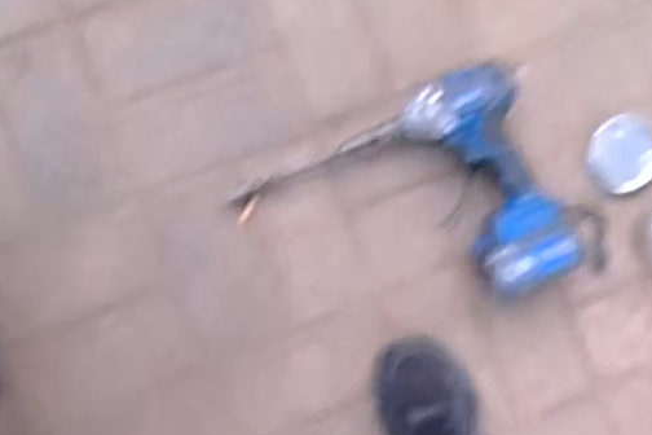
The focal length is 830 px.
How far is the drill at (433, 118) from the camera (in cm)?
89.7
